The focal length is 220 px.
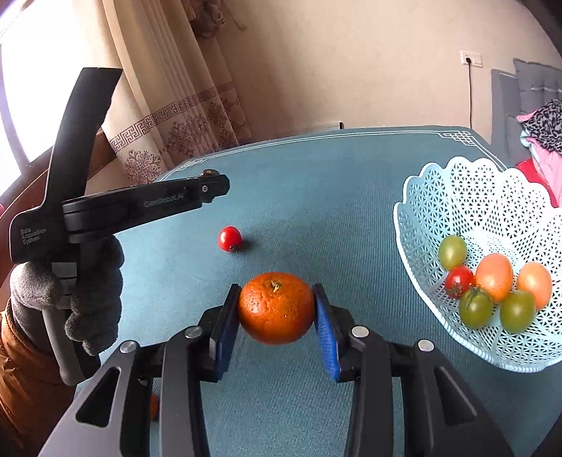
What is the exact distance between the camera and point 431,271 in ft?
0.50

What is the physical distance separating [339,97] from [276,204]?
1.20 metres

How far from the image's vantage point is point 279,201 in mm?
306

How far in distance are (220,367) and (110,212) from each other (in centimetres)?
8.5

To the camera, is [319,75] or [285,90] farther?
[285,90]

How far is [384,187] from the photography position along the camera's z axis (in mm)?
269

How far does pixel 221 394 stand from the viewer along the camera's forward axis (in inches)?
5.51

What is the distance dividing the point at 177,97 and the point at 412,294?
0.89 meters

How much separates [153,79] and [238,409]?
894 millimetres

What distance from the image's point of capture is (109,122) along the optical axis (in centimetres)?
48.3

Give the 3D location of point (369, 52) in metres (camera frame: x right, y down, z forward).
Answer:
(0.510, -1.006, 0.909)

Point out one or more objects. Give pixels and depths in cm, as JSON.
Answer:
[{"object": "white lattice basket", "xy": [442, 195], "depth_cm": 18.4}]

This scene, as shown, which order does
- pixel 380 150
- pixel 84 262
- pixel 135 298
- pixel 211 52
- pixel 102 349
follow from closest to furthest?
1. pixel 84 262
2. pixel 102 349
3. pixel 135 298
4. pixel 380 150
5. pixel 211 52

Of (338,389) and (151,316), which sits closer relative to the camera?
(338,389)

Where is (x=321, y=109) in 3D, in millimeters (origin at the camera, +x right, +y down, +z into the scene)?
(250, -739, 1235)

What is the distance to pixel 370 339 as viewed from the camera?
0.07 metres

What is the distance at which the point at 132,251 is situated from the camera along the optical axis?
0.32m

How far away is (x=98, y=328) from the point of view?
0.347 feet
